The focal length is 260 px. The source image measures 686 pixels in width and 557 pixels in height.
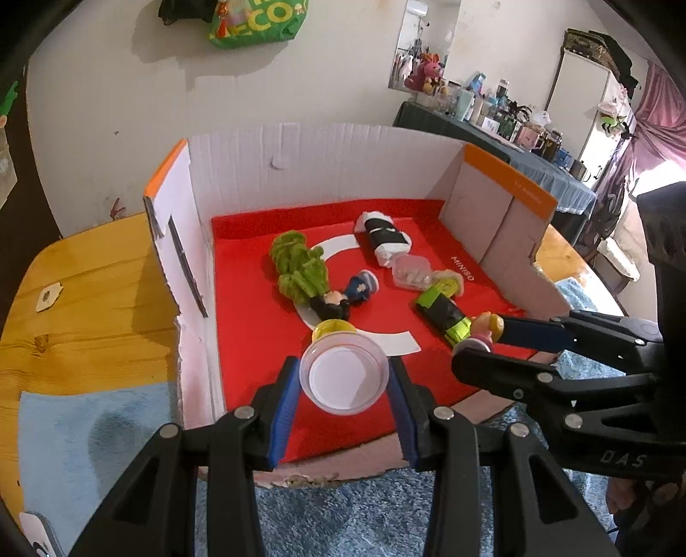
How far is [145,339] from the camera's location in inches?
6.31

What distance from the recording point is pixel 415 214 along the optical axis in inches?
11.29

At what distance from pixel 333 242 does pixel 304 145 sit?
0.312ft

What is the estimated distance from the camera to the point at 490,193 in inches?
8.76

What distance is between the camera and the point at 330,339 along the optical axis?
0.13 metres

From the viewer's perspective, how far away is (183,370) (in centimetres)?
10.5

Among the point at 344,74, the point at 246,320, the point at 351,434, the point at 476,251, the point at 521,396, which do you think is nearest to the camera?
the point at 521,396

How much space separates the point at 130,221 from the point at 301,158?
247 mm

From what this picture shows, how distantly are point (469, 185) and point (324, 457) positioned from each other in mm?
285

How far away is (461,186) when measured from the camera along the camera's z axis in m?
0.26

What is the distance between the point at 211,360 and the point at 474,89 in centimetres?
158.7

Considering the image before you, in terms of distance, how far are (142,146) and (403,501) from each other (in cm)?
131.3

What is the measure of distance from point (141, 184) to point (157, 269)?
1.10 metres

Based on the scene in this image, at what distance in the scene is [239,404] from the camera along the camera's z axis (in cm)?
13.8

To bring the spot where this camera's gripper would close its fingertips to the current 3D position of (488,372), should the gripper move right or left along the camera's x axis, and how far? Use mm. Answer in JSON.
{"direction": "right", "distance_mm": 65}

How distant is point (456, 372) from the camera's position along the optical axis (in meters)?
0.12

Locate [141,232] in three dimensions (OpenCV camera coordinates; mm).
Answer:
(-242, -78, 239)

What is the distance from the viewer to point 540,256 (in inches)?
12.50

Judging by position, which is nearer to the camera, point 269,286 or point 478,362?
point 478,362

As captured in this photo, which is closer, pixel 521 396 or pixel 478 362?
pixel 521 396

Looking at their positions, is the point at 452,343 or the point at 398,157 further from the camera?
the point at 398,157

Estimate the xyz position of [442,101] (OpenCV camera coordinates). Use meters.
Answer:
(0.450, -0.885, 0.886)

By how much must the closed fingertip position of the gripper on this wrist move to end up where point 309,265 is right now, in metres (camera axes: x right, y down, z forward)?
(-0.024, -0.057, 0.054)

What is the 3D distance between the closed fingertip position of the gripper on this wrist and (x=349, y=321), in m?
0.06

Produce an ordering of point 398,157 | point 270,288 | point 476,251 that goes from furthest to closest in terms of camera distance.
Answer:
point 476,251 → point 398,157 → point 270,288

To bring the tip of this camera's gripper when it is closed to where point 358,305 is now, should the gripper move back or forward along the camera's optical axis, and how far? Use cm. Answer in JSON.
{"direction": "forward", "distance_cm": 7.0}

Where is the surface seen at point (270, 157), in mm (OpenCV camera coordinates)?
(-60, -116, 190)
